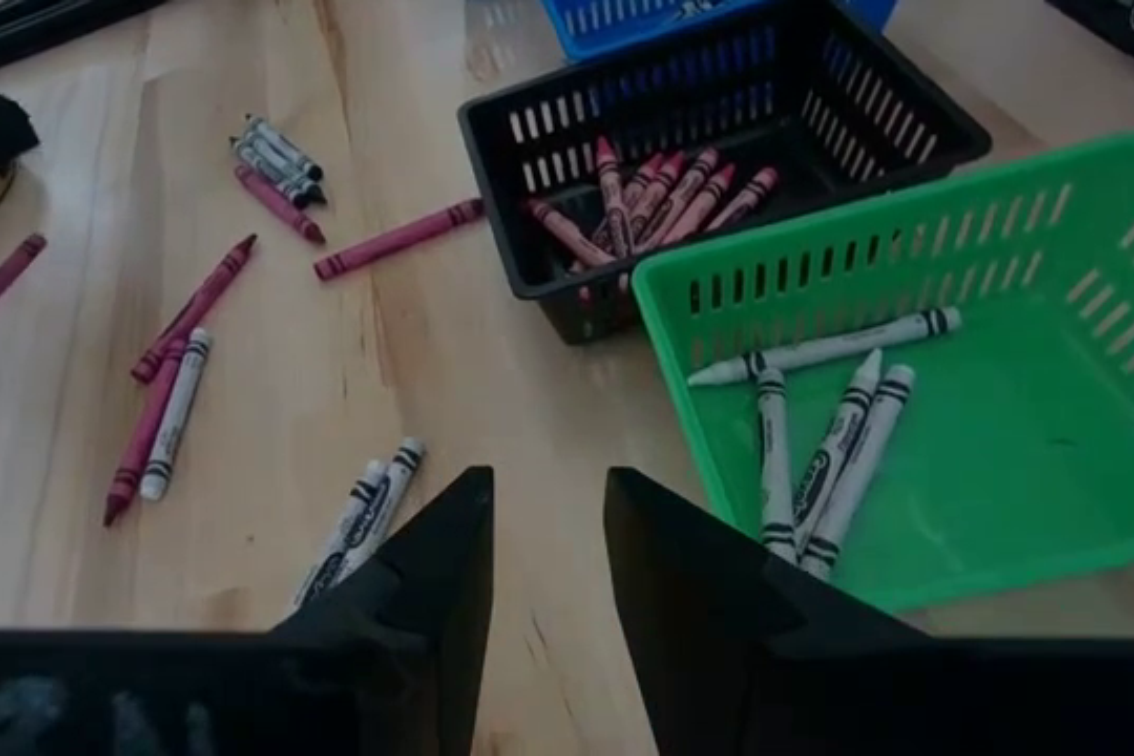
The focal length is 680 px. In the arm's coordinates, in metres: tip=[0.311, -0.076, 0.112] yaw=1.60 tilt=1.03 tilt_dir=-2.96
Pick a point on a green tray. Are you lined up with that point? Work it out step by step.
Green tray: pixel (1015, 496)
Going straight down, the gripper lands at: (623, 686)
Error right in the image ≈ 0.121 m
Error up in the image ≈ 0.044 m
Image right, in the arm's axes = (cos(yaw), sin(yaw)) = (cos(1.60), sin(1.60)) = (-0.029, 1.000)
Image up, in the arm's axes = (-sin(yaw), cos(yaw)) = (-1.000, -0.029)
Move = error right · image right + error up · image up = 0.121 · (-0.029, 1.000) + 0.044 · (-1.000, -0.029) = (-0.048, 0.120) m
Goal = tip + move = (0.311, -0.076) + (-0.048, 0.120) = (0.263, 0.044) m
Distance to move = √((-0.048)² + 0.120²) = 0.129 m
Lined up (within 0.02 m)? 0.129 ≥ 0.02, so no
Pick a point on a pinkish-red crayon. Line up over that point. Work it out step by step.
Pinkish-red crayon: pixel (122, 490)
Going straight down, the gripper lands at: (623, 686)
Error right in the image ≈ -0.193 m
Error up in the image ≈ 0.083 m
Image right, in the arm's axes = (cos(yaw), sin(yaw)) = (cos(1.60), sin(1.60)) = (-0.029, 1.000)
Image up, in the arm's axes = (-sin(yaw), cos(yaw)) = (-1.000, -0.029)
Move = error right · image right + error up · image up = -0.193 · (-0.029, 1.000) + 0.083 · (-1.000, -0.029) = (-0.077, -0.195) m
Goal = tip + move = (0.311, -0.076) + (-0.077, -0.195) = (0.234, -0.271) m
Distance to move = √((-0.077)² + (-0.195)²) = 0.210 m
Lined up to begin with (within 0.02 m)? 0.210 ≥ 0.02, so no
